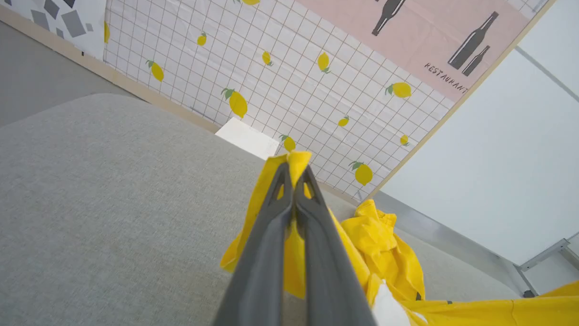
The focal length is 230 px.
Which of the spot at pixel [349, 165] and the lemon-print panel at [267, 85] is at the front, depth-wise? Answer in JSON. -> {"value": "lemon-print panel at [267, 85]"}
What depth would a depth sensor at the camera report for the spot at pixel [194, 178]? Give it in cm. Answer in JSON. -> {"value_cm": 32.5}
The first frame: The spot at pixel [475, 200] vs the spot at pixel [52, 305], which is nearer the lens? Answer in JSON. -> {"value": "spot at pixel [52, 305]"}
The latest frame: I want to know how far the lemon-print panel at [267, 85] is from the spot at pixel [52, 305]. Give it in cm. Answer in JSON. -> {"value_cm": 77.4}
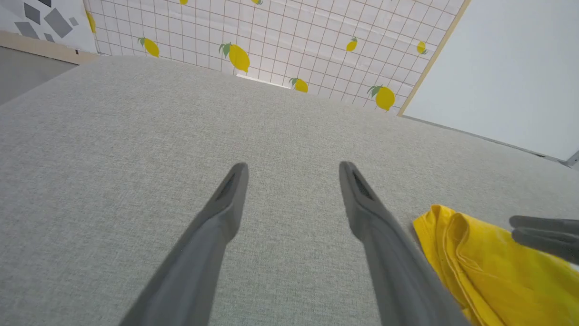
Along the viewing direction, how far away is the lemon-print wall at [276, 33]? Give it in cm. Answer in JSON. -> {"value_cm": 77.1}
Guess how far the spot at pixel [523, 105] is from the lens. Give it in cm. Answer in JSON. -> {"value_cm": 103.6}
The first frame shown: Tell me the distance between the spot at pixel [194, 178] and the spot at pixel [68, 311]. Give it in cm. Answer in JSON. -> {"value_cm": 18.5}
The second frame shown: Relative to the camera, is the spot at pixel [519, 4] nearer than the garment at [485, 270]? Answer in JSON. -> {"value": false}
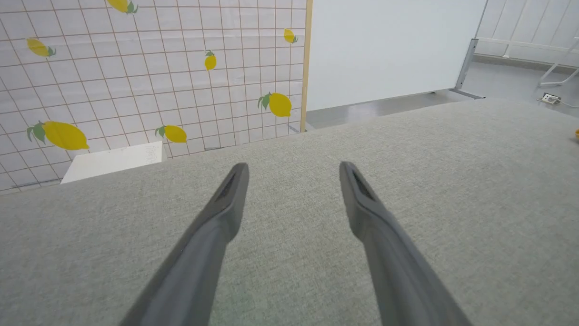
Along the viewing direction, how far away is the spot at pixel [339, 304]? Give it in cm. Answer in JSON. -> {"value_cm": 11.1}
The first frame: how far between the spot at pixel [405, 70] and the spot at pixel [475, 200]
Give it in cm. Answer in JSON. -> {"value_cm": 83.4}
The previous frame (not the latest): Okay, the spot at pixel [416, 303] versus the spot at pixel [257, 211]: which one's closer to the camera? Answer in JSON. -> {"value": "spot at pixel [416, 303]"}
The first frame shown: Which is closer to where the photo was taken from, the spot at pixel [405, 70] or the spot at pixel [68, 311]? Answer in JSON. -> {"value": "spot at pixel [68, 311]"}
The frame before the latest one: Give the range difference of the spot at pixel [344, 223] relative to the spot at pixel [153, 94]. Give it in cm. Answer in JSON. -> {"value_cm": -8.1}
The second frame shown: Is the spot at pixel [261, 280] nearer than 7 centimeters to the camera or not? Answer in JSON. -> {"value": false}
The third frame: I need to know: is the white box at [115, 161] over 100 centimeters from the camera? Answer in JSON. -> {"value": false}
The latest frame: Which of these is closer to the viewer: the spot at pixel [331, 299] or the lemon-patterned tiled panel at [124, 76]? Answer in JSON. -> {"value": "spot at pixel [331, 299]"}
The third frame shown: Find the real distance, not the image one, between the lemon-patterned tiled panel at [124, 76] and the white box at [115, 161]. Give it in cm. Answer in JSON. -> {"value_cm": 21.5}
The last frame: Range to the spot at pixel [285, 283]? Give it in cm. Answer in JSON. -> {"value_cm": 11.9}
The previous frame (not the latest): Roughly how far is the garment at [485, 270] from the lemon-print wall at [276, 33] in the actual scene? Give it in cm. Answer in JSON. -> {"value_cm": 81.6}
